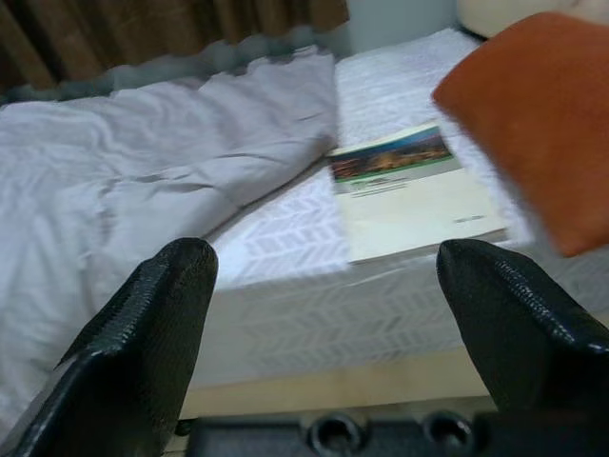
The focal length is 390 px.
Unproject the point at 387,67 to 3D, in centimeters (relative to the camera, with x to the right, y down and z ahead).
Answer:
(21.5, -41.2, 100.5)

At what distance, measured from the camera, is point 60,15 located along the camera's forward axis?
107.9 centimetres

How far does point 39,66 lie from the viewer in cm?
115.1

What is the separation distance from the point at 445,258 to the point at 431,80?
877mm

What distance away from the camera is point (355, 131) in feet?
2.508

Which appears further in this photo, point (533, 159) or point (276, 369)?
point (276, 369)

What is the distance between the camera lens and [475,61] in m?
0.667

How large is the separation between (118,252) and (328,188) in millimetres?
315

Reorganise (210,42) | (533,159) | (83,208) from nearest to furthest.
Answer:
(533,159), (83,208), (210,42)

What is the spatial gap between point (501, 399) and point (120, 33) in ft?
4.402

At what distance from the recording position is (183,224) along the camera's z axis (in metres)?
0.529

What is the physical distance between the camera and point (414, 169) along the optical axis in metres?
0.598

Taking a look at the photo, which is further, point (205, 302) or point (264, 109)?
point (264, 109)

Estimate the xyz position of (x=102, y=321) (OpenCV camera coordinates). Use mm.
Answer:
(-33, 16, 63)

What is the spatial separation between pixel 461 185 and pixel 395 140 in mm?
172

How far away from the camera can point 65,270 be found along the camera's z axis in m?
0.497

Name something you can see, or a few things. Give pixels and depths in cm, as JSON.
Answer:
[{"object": "booklet", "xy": [409, 191], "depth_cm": 56.1}]

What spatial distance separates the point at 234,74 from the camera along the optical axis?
3.821 ft
